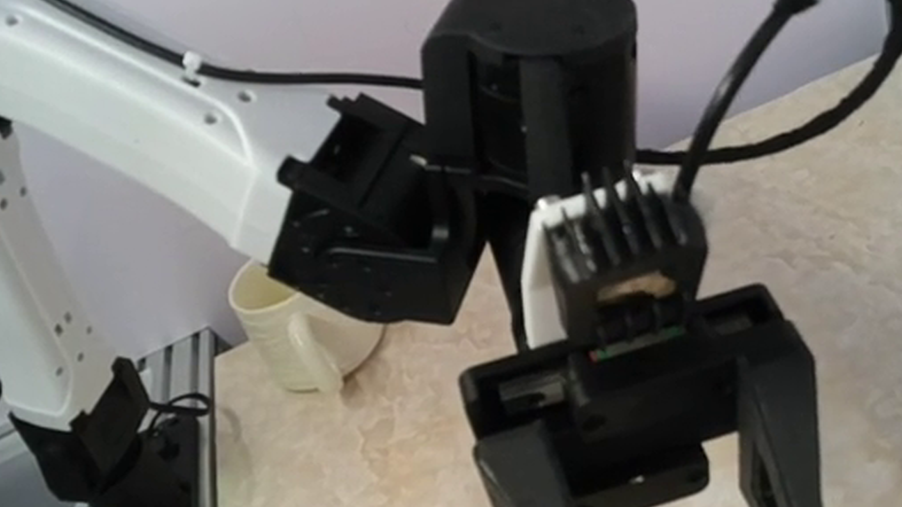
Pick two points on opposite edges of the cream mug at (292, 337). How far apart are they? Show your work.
Actual size: about 10.8 cm
Endpoints: (231, 306), (356, 369)
Size in the image = sqrt((356 - 231)^2 + (369 - 306)^2) = 140 px
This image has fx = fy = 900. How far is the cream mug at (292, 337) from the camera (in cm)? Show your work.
Depth = focal length * actual size / size in the image = 900 * 10.8 / 140 = 69.4 cm
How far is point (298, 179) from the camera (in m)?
0.327
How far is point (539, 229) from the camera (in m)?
0.207
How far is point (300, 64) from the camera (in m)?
0.715
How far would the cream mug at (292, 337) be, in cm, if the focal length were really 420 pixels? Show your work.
Depth = focal length * actual size / size in the image = 420 * 10.8 / 140 = 32.4 cm
